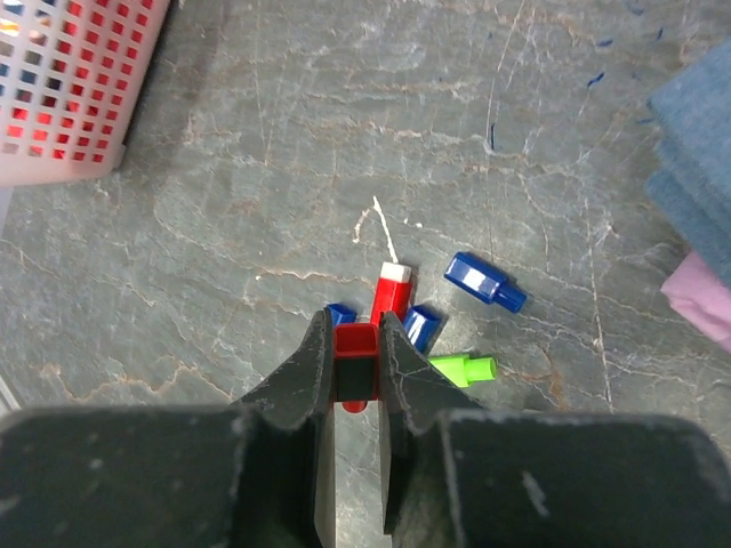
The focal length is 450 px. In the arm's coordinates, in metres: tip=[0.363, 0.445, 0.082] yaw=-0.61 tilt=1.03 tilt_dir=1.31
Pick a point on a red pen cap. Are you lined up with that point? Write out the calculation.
Red pen cap: pixel (356, 343)
Going straight down, the gripper lands at: (421, 318)
Offset right in the image ≈ 0.012 m (measured parallel to the ground, though from here the point appears left of the landing spot)
Offset up in the image ≈ -0.004 m
Image right, in the arm's axes = (cos(yaw), sin(yaw)) = (cos(-0.61), sin(-0.61)) = (0.820, -0.573)
Image up, in the arm's axes = (-sin(yaw), cos(yaw)) = (0.573, 0.820)
Move = offset right × image right + offset up × image up = 0.012 × (0.820, -0.573) + (-0.004) × (0.573, 0.820) = (0.008, -0.010) m
Goal = tip + move = (0.363, 0.445) + (0.008, -0.010) = (0.371, 0.435) m
Distance to move = √(0.008² + (-0.010)²) = 0.013 m
Lined up (within 0.02 m)? 0.013 < 0.02, so yes
